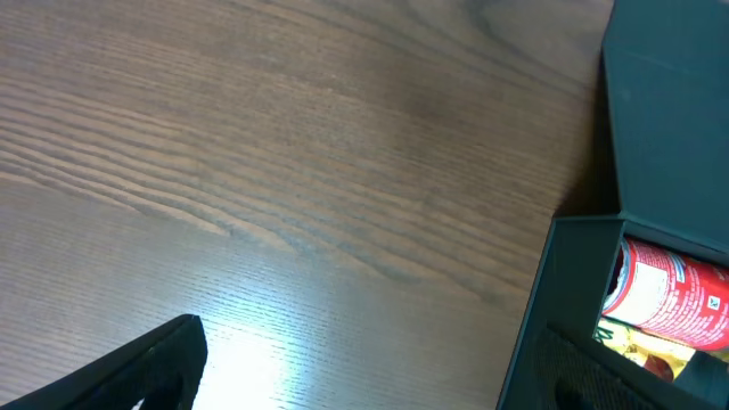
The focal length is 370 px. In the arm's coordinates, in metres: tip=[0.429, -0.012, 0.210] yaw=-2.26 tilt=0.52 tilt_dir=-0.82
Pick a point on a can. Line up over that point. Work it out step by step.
Can: at (666, 297)
Spot straight below the gripper: (346, 261)
Offset right in the picture ~ 0.219 m
Offset up in the picture ~ -0.019 m
Picture right, in the arm's axes = (cos(yaw), sin(yaw)) = (cos(-2.26), sin(-2.26)) = (-0.636, -0.772)
Picture up, in the arm's axes = (-sin(yaw), cos(yaw)) = (0.772, -0.636)
Move = offset right * picture right + offset up * picture up = 0.219 * (-0.636, -0.772) + (-0.019) * (0.772, -0.636) = (-0.154, -0.157) m
New position = tip + move = (0.429, -0.012) + (-0.154, -0.157) = (0.275, -0.169) m
Length of the move = sqrt((-0.154)**2 + (-0.157)**2) = 0.220 m
Lined up before the move (within 0.02 m)? 0.220 >= 0.02, so no
